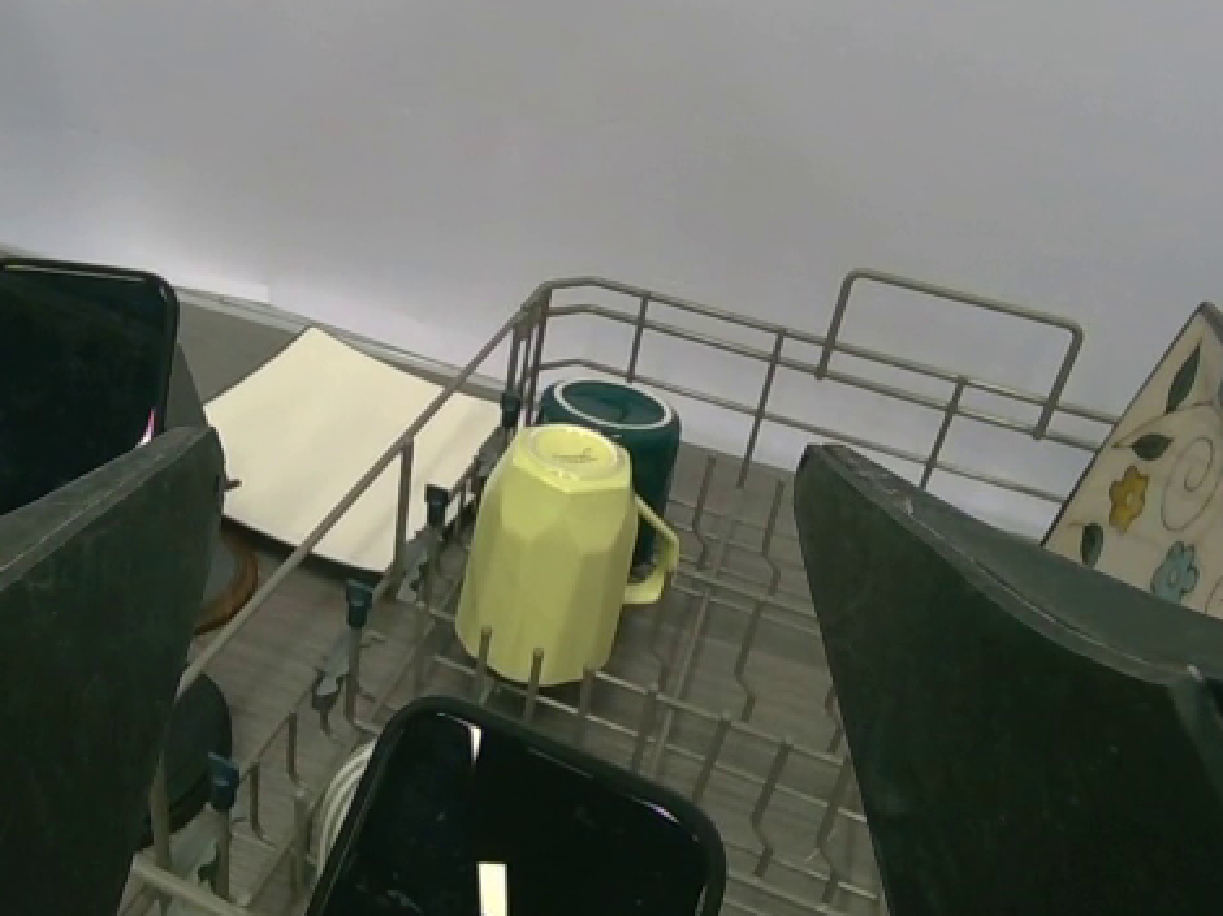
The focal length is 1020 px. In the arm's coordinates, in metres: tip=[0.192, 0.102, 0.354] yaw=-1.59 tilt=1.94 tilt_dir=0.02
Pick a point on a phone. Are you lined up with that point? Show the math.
Phone: pixel (498, 849)
Where the gripper would land if lowered straight down: (457, 894)
Error right in the image ≈ 0.008 m
Error up in the image ≈ 0.006 m
Image right, in the arm's axes = (cos(yaw), sin(yaw)) = (cos(-1.59), sin(-1.59)) = (-0.019, -1.000)
Image up, in the arm's axes = (-sin(yaw), cos(yaw)) = (1.000, -0.019)
Move = error right · image right + error up · image up = 0.008 · (-0.019, -1.000) + 0.006 · (1.000, -0.019) = (0.006, -0.008) m
Target = tip + move = (0.192, 0.102) + (0.006, -0.008) = (0.198, 0.094) m
Distance to move = √(0.006² + (-0.008)²) = 0.010 m
Lined up (within 0.02 m)? 0.010 < 0.02, so yes
